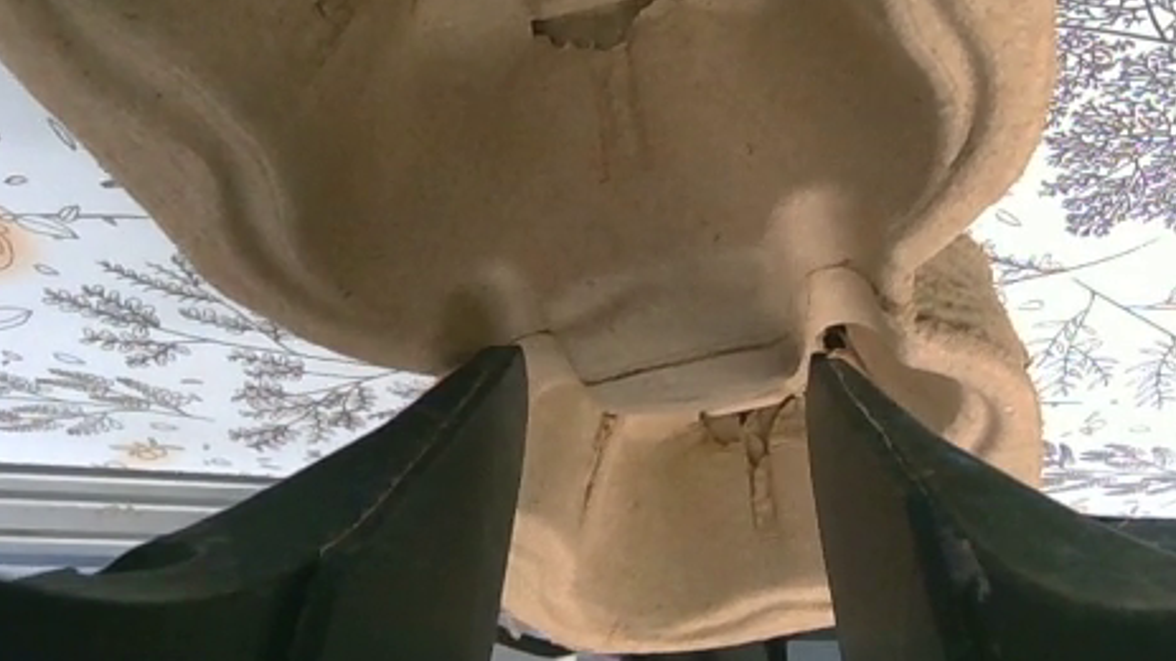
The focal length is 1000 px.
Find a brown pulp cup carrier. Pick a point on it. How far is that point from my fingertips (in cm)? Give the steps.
Where the fingertips would meet: pixel (664, 374), depth ≈ 14.9 cm
Brown pulp cup carrier: pixel (516, 13), depth ≈ 14.6 cm
Forward = object depth - fingertip depth = 14.6 - 14.9 = -0.3 cm
Right of the fingertips ≈ -2.2 cm
Down from the fingertips ≈ -5.3 cm
Distance = √(forward² + right² + down²) = √((-0.3)² + (-2.2)² + (-5.3)²) = 5.7 cm
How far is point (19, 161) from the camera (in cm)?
20.0
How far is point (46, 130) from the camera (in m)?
0.19
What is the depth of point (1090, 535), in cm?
8.0
